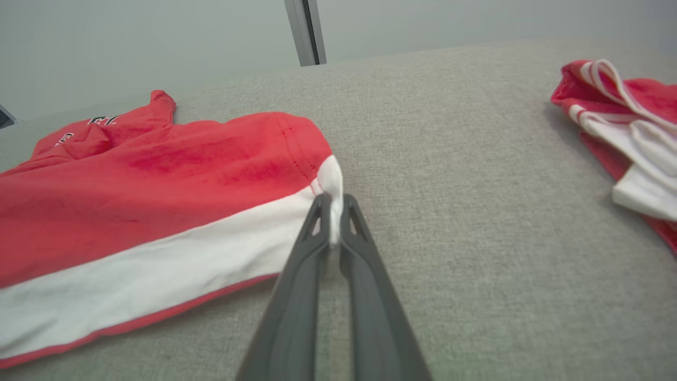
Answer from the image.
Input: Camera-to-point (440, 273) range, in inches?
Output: ~4.7 in
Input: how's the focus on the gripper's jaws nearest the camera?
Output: a bit soft and blurry
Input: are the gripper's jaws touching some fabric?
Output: yes, they're at the white edge of a piece of cloth.
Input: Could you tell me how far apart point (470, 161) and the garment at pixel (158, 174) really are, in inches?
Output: ~7.5 in
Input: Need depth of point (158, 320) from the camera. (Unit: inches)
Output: ~4.8 in
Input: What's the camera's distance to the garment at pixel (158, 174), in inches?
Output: ~6.0 in
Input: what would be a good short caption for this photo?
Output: gripper pinching a red and white garment
